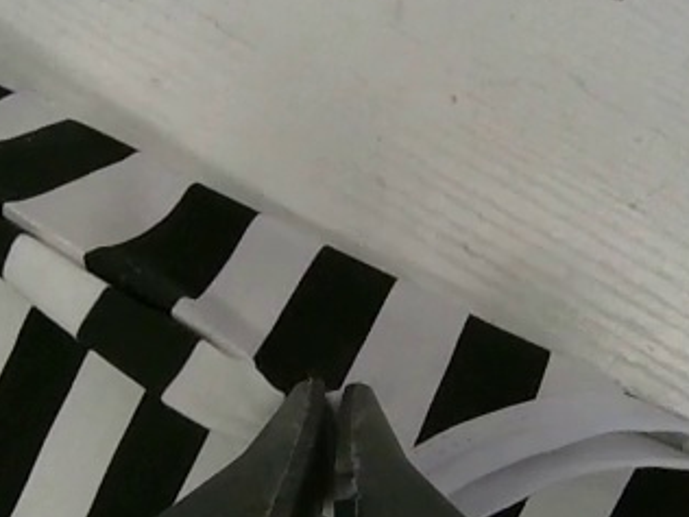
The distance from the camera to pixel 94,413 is 0.22 m.
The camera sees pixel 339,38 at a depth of 0.22 m.
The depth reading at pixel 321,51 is 0.22 m.
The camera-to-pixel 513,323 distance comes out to 0.20 m.
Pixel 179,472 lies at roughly 0.22 m from the camera.
